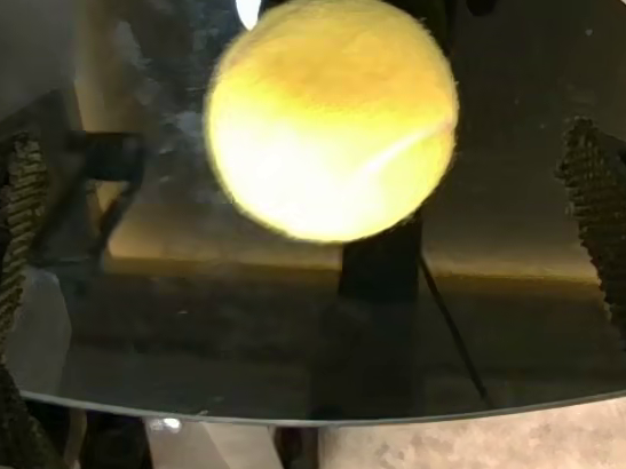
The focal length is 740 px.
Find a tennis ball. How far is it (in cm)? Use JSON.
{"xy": [331, 94], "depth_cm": 17.0}
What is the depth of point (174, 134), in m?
0.25
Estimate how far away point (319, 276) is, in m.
0.27
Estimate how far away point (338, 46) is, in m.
0.17
